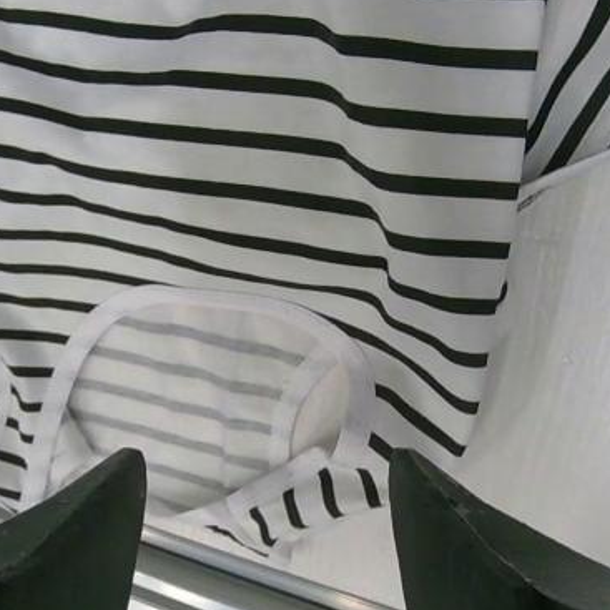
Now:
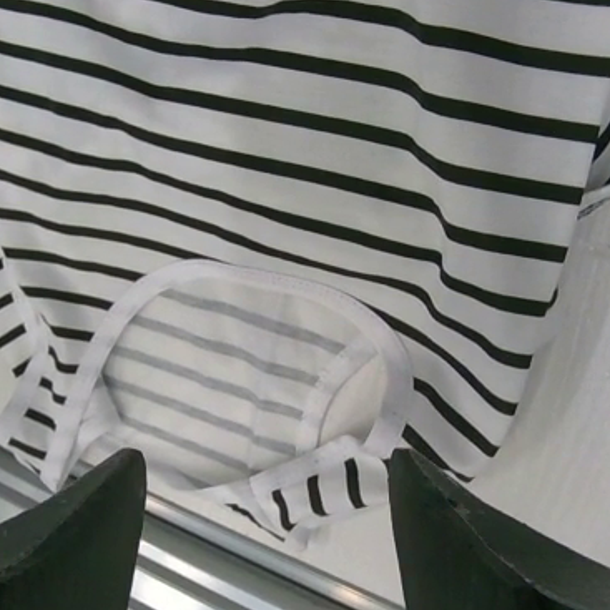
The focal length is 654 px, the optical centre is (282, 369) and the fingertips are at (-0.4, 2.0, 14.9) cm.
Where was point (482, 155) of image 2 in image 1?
[413, 160]
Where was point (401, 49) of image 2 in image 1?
[321, 59]
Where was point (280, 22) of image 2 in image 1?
[198, 41]
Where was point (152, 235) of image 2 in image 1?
[99, 265]
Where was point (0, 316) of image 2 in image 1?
out of view
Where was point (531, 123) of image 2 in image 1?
[458, 123]
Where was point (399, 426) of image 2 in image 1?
[364, 435]
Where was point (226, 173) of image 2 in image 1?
[164, 199]
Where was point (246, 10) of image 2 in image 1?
[163, 32]
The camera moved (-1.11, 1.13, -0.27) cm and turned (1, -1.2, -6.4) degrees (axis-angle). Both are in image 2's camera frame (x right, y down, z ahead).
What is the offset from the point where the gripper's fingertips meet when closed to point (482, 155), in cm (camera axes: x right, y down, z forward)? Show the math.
Match in image 1: (413, 160)
Lens distortion: small
Without the rotation = (413, 160) rotated by (-1, 1.2, 6.4) degrees = (448, 188)
Shift in x = 448 - 482 = -34 px
Pixels from centre = 448 - 282 = 166 px
Depth = (focal length * move right - pixels from centre * move ahead) / shift = (654 * (-1.11) - 166 * (-0.27)) / (-34) = (-725.94 - (-44.82)) / (-34) = -681.12 / (-34) = 20.0 cm
Right of the camera = (x - centre x) * depth / focal length = (482 - 282) * 20.0 / 654 = 6.1 cm
Down from the camera = (y - centre y) * depth / focal length = (155 - 369) * 20.0 / 654 = -6.5 cm
From the fingertips = (right, down, depth) - fingertips = (6.1, -6.5, 20.0) - (-0.4, 2.0, 14.9) = (6.5, -8.5, 5.1) cm
Between the fingers? no
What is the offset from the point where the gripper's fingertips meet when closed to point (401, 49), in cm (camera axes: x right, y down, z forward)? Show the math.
Match in image 1: (321, 59)
Lens distortion: small
Without the rotation = (321, 59) rotated by (-1, 1.2, 6.4) degrees = (368, 79)
Shift in x = 368 - 401 = -33 px
Pixels from centre = 368 - 282 = 86 px
Depth = (focal length * move right - pixels from centre * move ahead) / shift = (654 * (-1.11) - 86 * (-0.27)) / (-33) = (-725.94 - (-23.22)) / (-33) = -702.72 / (-33) = 21.3 cm
Right of the camera = (x - centre x) * depth / focal length = (401 - 282) * 21.3 / 654 = 3.9 cm
Down from the camera = (y - centre y) * depth / focal length = (49 - 369) * 21.3 / 654 = -10.4 cm
From the fingertips = (right, down, depth) - fingertips = (3.9, -10.4, 21.3) - (-0.4, 2.0, 14.9) = (4.3, -12.4, 6.4) cm
Between the fingers? no
